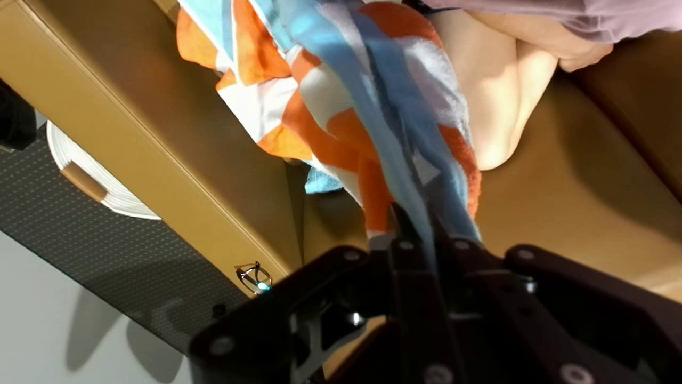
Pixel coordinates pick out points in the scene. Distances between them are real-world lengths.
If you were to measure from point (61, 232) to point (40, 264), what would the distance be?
21.0cm

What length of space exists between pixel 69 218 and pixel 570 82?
167.7 centimetres

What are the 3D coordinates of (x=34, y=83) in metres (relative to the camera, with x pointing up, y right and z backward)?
(0.129, -0.364, -0.462)

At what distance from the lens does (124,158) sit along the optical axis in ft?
1.731

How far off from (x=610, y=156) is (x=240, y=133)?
61.3 cm

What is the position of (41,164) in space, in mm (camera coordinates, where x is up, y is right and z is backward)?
(99, -1038, -1345)

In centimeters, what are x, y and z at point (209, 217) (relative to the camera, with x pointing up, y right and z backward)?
(-3.7, -20.3, -59.5)

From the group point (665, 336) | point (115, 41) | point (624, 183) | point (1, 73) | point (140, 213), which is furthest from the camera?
point (140, 213)

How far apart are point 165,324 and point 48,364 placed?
0.488m

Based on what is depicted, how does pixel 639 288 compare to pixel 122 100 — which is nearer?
pixel 639 288

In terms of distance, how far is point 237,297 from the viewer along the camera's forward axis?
1.780 m

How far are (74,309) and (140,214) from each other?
3.009ft

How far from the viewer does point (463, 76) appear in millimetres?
562

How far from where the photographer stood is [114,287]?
173.0 centimetres

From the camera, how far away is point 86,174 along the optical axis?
1.000m

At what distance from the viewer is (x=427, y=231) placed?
0.467ft

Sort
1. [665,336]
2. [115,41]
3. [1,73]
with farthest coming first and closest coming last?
[115,41] → [1,73] → [665,336]

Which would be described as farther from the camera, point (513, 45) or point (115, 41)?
point (513, 45)

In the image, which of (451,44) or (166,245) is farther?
(166,245)

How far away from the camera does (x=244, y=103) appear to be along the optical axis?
2.040 ft

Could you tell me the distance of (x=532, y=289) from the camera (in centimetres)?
11.4

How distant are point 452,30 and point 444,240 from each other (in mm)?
495

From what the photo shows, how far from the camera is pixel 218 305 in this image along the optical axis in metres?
1.809
